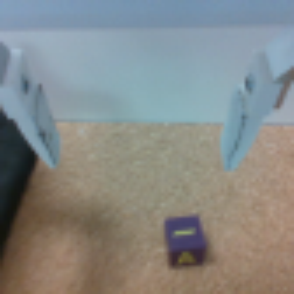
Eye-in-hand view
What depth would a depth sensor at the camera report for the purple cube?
Roughly 34.0 cm
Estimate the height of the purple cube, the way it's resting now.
Roughly 3.5 cm
